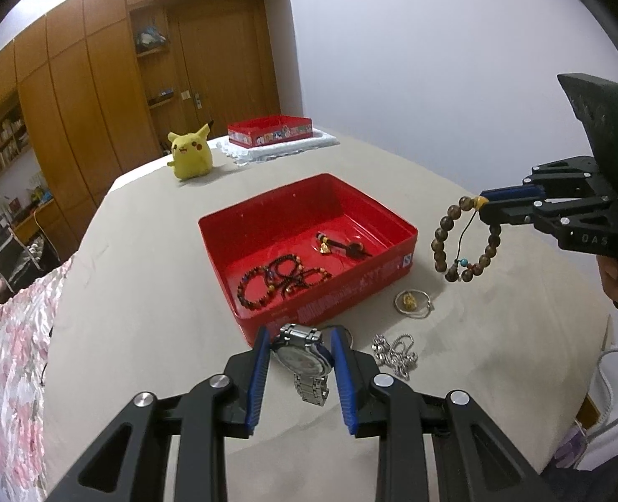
In this picture, how far from the camera is the gold pendant at (411, 304) in m? No need to be exact. Digits only.
0.30

Which is nearer to us in this shot, the silver wristwatch at (303, 356) or the table at (133, 300)?
silver wristwatch

0.19 m: is the small gold charm at (326, 248) farther than that from the camera?
yes

How far does the white cloth at (284, 149) lie from the point of view of this shot in m? No need to be exact. Digits only.
0.77

Who's closer to the camera, the surface at (359, 321) or the surface at (356, 405)?
surface at (356, 405)

Distance of the surface at (293, 273) from the lens in m? No need to be exact. Digits only.
0.37

